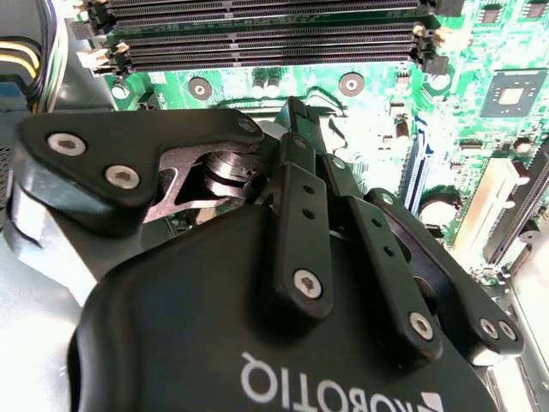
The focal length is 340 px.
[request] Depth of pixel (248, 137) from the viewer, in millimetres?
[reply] Around 117 millimetres
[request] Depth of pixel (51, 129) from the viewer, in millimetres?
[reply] Around 78 millimetres
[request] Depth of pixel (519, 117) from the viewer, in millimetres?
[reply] Around 158 millimetres
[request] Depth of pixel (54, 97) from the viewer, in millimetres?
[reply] Around 174 millimetres
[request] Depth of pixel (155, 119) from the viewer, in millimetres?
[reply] Around 99 millimetres
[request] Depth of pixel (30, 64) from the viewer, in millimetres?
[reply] Around 150 millimetres
